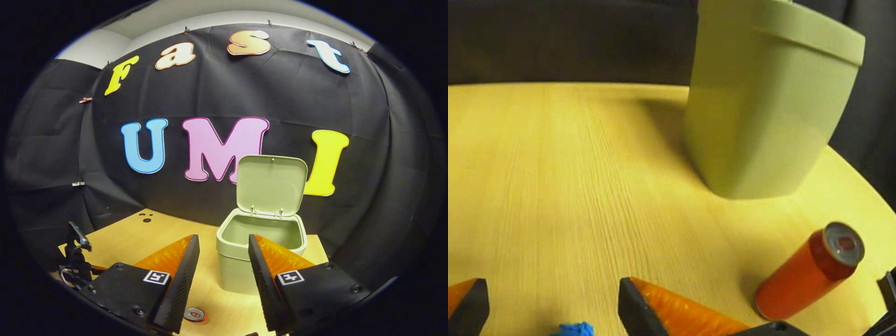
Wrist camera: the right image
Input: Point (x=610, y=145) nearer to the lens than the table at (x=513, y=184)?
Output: No.
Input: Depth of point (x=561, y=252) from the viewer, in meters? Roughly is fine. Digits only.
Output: 0.26
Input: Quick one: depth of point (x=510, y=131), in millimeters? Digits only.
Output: 404
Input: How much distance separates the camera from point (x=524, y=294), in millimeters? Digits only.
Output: 206
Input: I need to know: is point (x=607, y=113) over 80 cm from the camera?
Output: No.
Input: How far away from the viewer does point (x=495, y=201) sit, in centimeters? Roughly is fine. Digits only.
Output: 28
